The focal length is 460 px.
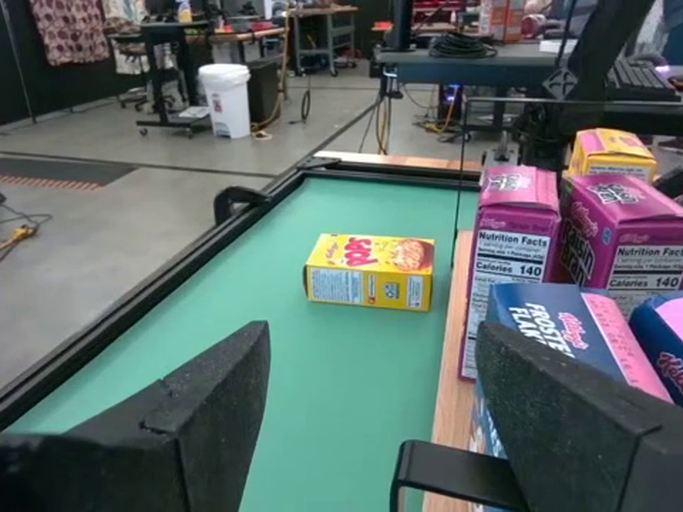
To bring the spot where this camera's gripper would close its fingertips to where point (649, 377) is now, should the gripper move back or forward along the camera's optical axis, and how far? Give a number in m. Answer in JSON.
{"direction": "forward", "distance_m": 0.024}

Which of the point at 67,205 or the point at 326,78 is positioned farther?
the point at 326,78

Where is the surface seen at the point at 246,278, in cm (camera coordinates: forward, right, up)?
(50.2, -10.4, -2.4)

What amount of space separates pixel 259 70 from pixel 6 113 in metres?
2.080

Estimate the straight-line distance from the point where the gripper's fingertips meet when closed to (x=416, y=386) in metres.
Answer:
0.268

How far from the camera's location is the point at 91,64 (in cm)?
401.2

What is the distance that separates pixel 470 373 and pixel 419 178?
0.460 meters

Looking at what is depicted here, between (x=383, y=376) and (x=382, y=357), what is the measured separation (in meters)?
0.022

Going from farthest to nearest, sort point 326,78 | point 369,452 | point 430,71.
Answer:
point 326,78
point 430,71
point 369,452

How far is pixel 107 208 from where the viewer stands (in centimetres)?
241.7

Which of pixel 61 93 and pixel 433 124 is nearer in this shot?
pixel 433 124

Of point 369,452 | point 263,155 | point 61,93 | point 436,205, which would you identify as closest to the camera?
point 369,452

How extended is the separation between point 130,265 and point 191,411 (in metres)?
2.040

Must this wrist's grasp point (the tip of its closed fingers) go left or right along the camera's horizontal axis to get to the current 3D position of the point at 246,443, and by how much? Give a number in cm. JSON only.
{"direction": "left", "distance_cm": 2.6}

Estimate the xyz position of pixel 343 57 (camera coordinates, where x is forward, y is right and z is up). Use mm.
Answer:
(4542, 18, 1954)

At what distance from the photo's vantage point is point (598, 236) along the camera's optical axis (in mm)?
233

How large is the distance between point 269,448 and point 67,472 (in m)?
0.300

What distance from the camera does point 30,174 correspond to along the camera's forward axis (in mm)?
2913

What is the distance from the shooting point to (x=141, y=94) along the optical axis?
4159 mm

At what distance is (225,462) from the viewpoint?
7.5 cm

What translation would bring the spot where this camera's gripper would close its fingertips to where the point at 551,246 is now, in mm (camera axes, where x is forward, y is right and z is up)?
(128, 100, 25)

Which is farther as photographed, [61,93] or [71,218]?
[61,93]

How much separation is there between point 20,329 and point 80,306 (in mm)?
199

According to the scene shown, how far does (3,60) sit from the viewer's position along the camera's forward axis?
11.382 ft

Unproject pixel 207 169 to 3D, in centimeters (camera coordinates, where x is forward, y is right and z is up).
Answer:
(284.7, -83.6, 53.4)

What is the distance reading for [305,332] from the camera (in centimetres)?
42.0

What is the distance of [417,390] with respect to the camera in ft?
1.170
